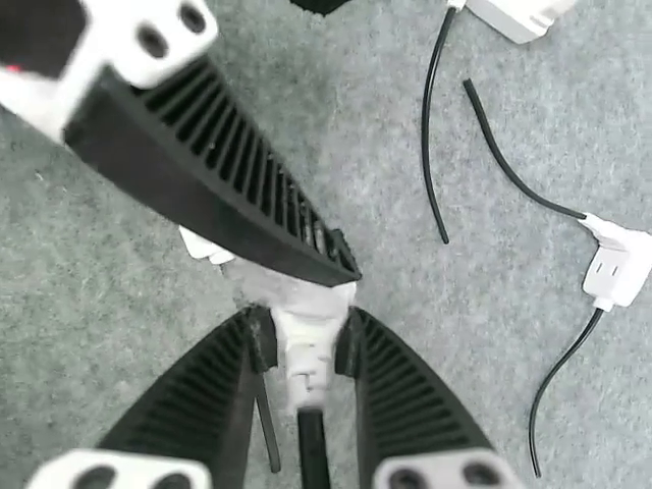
The distance from the camera to the held plug at <303, 359> is 115 millimetres.
The range from the camera to point <594, 62> is 297 millimetres.
From the viewpoint of this photo, point <376, 293> is 262 millimetres away.
The depth gap between point <217, 173> and the farther point <320, 381> is 33 millimetres.
Point <172, 246> and point <474, 415> differ in depth, and the closer of them is point <172, 246>.
From the viewpoint of this photo, point <264, 434> is 250 millimetres away.
The actual distance between the held plug at <303, 359> and point <376, 293> is close to 150 millimetres.
